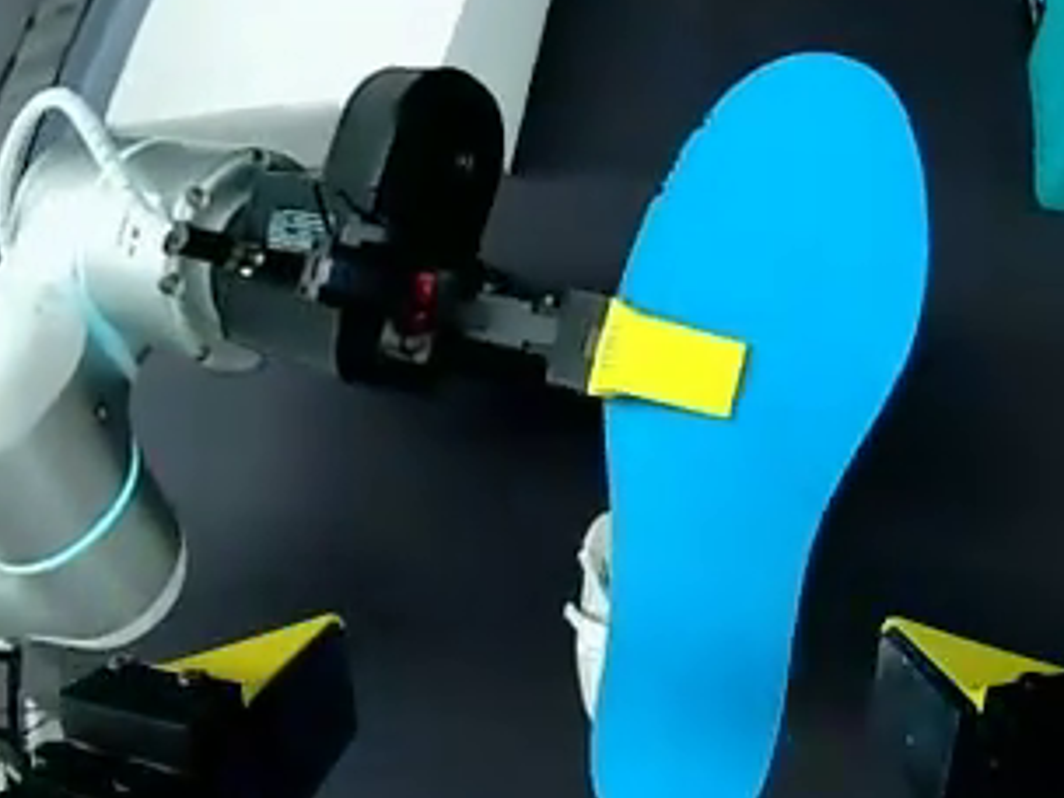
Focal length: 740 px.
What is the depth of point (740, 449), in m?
0.205
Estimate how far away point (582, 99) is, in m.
0.569
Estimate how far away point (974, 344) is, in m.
0.468
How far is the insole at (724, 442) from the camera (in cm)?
21.4
